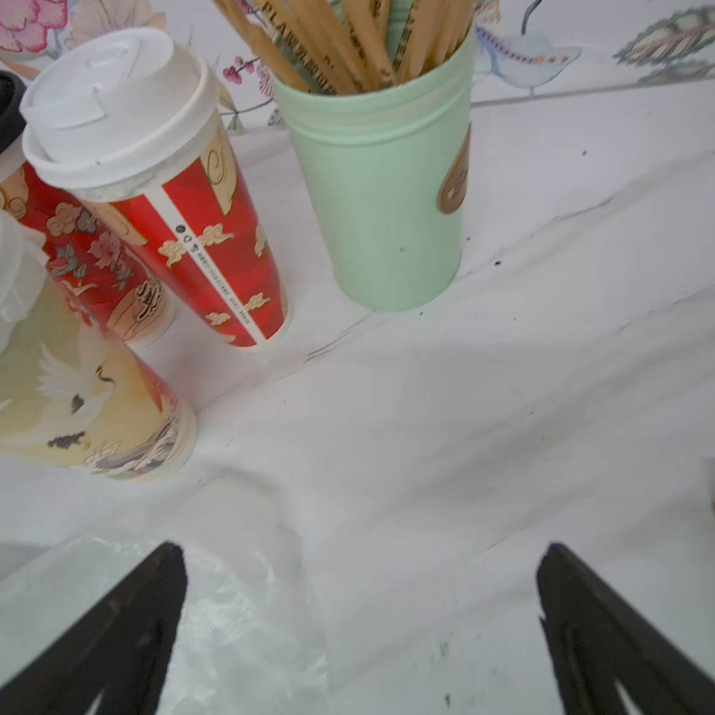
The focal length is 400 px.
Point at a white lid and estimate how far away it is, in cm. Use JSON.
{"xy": [121, 102], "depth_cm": 15.3}
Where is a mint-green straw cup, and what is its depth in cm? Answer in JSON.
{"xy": [378, 145], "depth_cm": 19.4}
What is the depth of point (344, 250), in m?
0.27
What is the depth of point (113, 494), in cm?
27.5
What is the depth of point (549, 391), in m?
0.26
